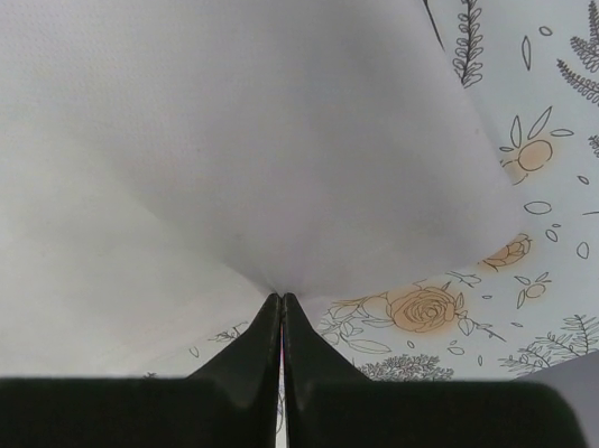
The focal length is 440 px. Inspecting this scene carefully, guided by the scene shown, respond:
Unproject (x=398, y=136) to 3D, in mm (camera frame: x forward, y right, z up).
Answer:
(132, 29, 26)

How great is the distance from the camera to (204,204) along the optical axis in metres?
0.144

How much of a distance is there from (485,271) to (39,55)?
16.2cm

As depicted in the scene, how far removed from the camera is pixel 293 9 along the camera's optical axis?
11.0 cm

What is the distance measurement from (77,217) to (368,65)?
4.15 inches

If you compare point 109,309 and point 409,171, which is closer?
point 409,171

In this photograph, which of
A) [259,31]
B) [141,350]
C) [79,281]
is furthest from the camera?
[141,350]

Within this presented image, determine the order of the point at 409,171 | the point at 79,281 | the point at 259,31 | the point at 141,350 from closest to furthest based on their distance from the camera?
the point at 259,31
the point at 409,171
the point at 79,281
the point at 141,350

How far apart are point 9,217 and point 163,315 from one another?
6.6cm

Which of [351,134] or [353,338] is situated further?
[353,338]

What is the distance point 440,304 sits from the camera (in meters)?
0.179

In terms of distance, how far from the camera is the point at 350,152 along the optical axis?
0.443ft

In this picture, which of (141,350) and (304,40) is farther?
(141,350)

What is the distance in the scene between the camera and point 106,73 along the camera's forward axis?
4.65 inches

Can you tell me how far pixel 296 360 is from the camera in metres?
0.086

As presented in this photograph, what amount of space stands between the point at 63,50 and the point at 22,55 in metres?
0.011

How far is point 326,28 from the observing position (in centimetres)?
11.3

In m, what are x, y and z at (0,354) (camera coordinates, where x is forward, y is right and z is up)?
(0.188, -0.133, -0.058)

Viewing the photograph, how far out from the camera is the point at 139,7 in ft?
0.357

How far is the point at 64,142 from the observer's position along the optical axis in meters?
0.130

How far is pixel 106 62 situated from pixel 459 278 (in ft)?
0.461

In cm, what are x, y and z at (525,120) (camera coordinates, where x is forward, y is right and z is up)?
(13.2, 6.7, 3.0)
